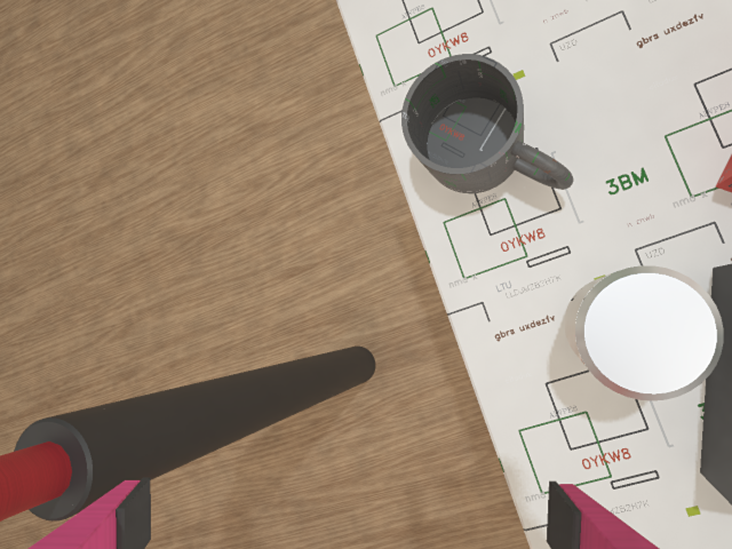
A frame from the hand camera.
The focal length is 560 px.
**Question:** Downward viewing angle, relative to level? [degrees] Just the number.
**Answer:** 73

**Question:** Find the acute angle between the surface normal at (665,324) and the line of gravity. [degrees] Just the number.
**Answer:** 0

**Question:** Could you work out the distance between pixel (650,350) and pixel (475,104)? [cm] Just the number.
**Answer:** 22.5

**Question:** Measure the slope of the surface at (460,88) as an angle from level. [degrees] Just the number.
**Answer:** 89

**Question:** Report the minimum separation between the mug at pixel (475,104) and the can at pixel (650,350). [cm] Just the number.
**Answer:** 6.1

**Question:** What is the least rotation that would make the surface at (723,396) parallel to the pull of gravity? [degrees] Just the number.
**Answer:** 0

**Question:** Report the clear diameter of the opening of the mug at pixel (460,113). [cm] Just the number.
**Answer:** 6.9

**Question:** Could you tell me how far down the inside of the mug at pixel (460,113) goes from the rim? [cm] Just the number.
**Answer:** 6.6

